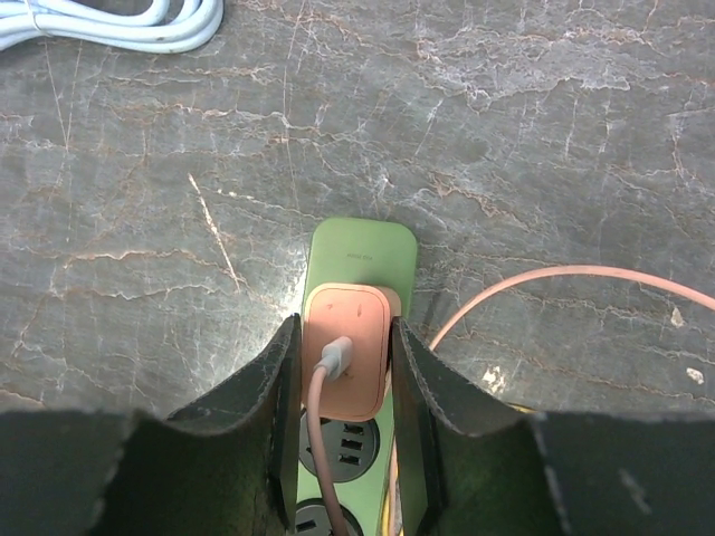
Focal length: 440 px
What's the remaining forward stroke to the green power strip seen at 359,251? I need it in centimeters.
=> Approximately 4.3 centimeters.
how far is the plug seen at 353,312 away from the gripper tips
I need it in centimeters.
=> Approximately 1.3 centimeters.
